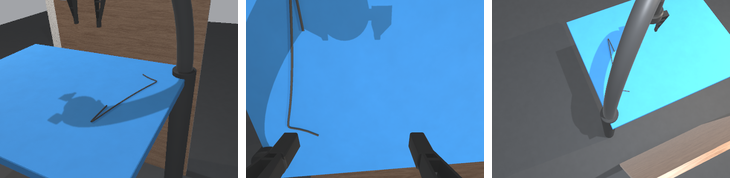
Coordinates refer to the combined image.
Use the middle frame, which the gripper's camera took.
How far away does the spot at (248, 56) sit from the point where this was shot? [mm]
306 millimeters
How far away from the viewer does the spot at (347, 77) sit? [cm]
32.2 centimeters
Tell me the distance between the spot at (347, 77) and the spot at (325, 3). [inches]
5.8 inches
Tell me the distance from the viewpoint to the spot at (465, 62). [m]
0.311 meters
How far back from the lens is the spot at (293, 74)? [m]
0.320 meters
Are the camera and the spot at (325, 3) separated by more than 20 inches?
no
